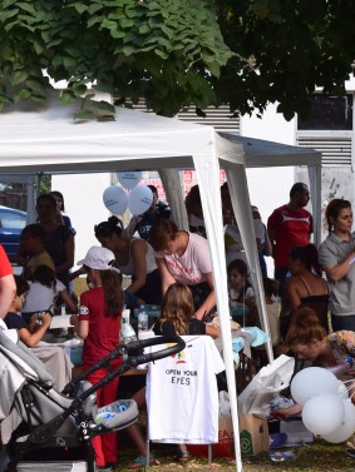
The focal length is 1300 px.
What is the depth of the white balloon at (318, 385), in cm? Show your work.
Endpoints: (291, 397), (340, 381)
True span ≈ 34.7 cm
Apparent span = sqrt((340 - 291)^2 + (397 - 381)^2) = 52 px
Depth = focal length * true span / apparent span = 1300 * 34.7 / 52 = 867.5 cm
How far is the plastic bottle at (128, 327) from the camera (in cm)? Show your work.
Endpoints: (125, 308), (129, 341)
True span ≈ 23.2 cm
Apparent span = sqrt((129 - 125)^2 + (341 - 308)^2) = 33 px
Depth = focal length * true span / apparent span = 1300 * 23.2 / 33 = 913.9 cm
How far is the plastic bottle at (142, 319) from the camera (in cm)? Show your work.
Endpoints: (141, 304), (143, 331)
True span ≈ 20.1 cm
Apparent span = sqrt((143 - 141)^2 + (331 - 304)^2) = 27 px
Depth = focal length * true span / apparent span = 1300 * 20.1 / 27 = 967.8 cm
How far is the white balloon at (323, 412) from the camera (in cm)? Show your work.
Endpoints: (323, 393), (323, 436)
True span ≈ 28.8 cm
Apparent span = 436 - 393 = 43 px
Depth = focal length * true span / apparent span = 1300 * 28.8 / 43 = 870.7 cm
